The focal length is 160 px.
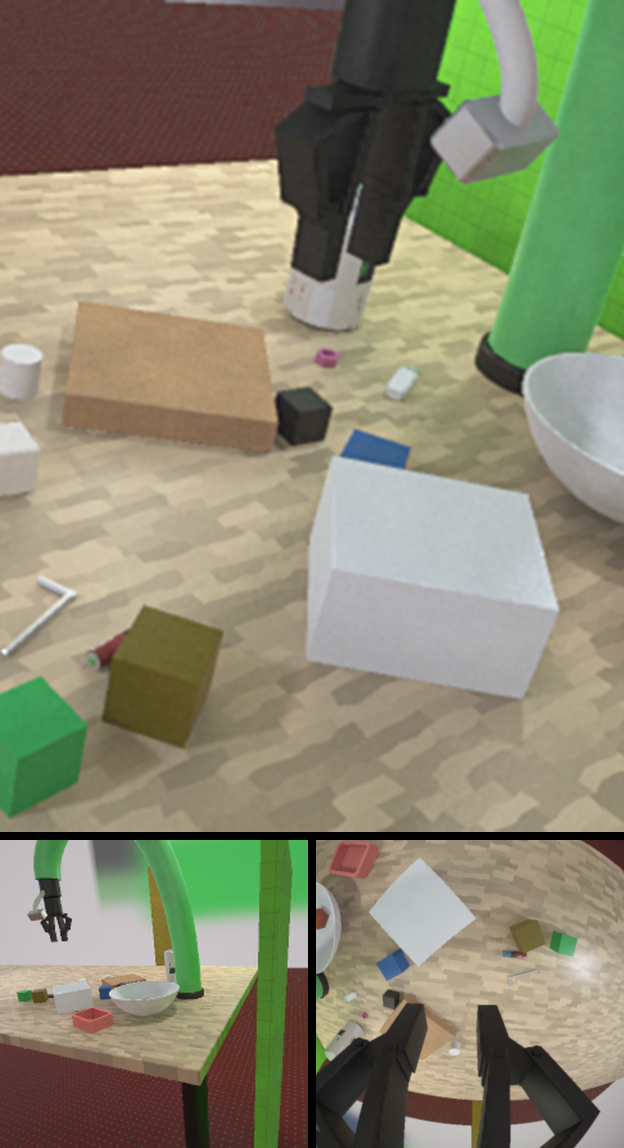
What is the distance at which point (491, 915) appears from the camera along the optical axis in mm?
236

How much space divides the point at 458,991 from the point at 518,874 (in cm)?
23.9

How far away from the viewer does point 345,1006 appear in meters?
0.329

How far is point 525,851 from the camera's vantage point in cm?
17.6

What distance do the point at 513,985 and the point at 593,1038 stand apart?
356 millimetres

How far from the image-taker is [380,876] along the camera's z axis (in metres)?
0.194

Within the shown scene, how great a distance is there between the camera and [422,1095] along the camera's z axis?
7.402 feet

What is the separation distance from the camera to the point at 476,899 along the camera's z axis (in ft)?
0.732

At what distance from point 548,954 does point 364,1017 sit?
0.439m

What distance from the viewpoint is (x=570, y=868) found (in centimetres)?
18.1

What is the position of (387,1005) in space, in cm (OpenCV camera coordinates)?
(-16.6, 2.3, 29.0)

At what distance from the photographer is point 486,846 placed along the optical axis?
0.175m

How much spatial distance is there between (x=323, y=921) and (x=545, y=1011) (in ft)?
1.730

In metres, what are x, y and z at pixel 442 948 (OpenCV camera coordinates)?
(-0.047, -0.079, 0.264)

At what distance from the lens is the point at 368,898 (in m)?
0.212

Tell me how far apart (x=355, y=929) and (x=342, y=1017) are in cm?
26.3

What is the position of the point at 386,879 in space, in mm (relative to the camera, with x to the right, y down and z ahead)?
(-144, -198, 198)
